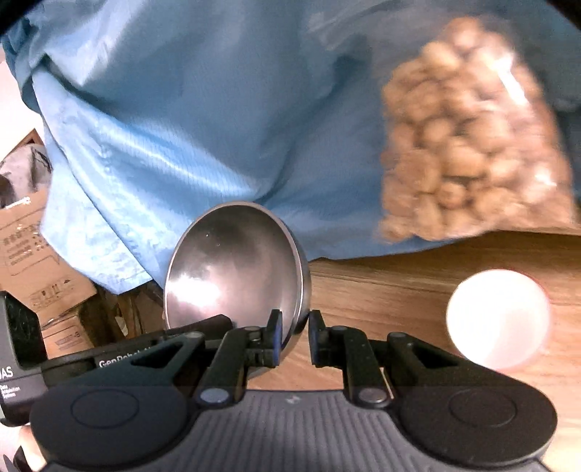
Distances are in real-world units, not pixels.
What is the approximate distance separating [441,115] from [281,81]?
6.20 inches

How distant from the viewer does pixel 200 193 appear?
32.8cm

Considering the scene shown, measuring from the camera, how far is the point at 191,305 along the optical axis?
189 millimetres

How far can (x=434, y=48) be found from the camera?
0.368 feet

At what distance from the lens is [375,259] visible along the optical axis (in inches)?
11.91

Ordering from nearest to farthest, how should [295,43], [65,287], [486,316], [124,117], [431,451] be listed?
[431,451] < [486,316] < [295,43] < [124,117] < [65,287]

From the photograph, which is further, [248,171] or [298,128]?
[248,171]

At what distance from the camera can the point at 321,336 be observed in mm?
104

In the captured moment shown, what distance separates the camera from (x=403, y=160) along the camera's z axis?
0.166m

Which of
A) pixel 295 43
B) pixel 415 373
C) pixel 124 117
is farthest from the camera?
pixel 124 117

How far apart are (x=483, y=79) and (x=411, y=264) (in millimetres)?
202

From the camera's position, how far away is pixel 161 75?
8.36 inches

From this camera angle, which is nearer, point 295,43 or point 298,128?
point 295,43

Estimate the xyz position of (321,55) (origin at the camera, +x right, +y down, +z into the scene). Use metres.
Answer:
(0.026, -0.187, 0.206)

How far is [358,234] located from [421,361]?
18.6cm

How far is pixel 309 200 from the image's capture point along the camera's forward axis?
319mm

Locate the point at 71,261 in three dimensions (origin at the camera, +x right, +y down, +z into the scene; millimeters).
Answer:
(-272, 12, 246)

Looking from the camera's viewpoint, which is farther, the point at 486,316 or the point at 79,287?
the point at 79,287

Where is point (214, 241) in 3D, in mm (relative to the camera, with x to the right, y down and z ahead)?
(-57, -7, 189)

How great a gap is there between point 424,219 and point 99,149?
36.1 cm

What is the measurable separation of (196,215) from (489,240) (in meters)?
0.368

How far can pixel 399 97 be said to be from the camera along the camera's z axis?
151 mm

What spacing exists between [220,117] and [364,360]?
279 mm
